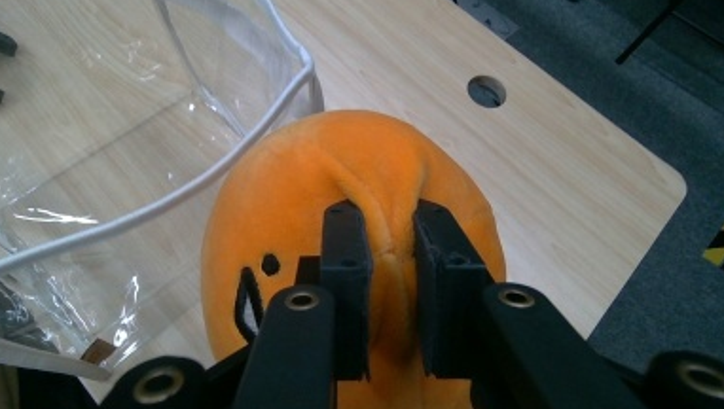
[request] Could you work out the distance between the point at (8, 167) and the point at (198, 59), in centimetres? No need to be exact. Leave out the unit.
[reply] 22
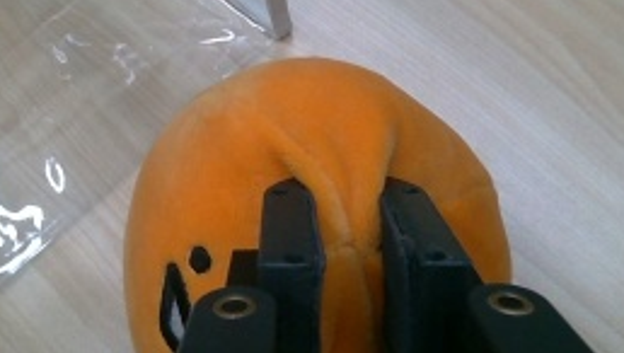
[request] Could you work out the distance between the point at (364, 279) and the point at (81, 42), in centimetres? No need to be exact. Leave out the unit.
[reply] 25
